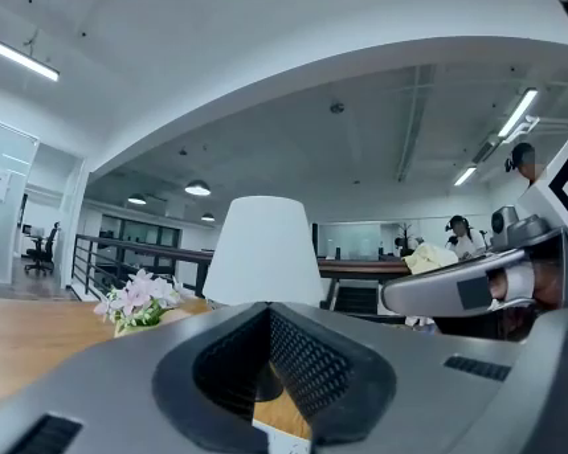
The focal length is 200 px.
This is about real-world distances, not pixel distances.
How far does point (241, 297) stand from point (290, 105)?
3177mm

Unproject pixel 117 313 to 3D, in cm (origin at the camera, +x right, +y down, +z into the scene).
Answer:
(-33.4, 18.5, 32.1)

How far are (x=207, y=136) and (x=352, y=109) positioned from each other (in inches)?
107.95

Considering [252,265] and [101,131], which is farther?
[101,131]

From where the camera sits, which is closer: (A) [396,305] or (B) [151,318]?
(A) [396,305]

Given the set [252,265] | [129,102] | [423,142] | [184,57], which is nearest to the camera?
[252,265]

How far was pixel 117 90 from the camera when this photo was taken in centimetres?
235.0

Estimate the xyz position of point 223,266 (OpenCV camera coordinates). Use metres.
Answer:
(-0.091, 0.061, 0.292)

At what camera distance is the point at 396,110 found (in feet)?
8.85

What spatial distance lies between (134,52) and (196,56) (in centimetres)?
126.7

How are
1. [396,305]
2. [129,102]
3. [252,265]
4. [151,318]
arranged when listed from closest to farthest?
[396,305] < [252,265] < [151,318] < [129,102]

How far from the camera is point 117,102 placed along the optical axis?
8.205ft

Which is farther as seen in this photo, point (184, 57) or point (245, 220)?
point (184, 57)

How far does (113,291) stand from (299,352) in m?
0.47

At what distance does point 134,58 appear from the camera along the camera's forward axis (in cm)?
186.5

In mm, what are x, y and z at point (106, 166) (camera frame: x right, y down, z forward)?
(-2860, -920, 2452)

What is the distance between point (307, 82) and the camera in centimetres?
114.9

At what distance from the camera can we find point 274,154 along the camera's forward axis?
412.5 cm

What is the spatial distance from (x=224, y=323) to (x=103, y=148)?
13.733 ft

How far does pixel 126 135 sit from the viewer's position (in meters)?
2.11

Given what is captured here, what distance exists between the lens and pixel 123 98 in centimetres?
247.8

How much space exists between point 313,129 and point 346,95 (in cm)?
89.5

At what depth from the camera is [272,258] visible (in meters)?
0.29
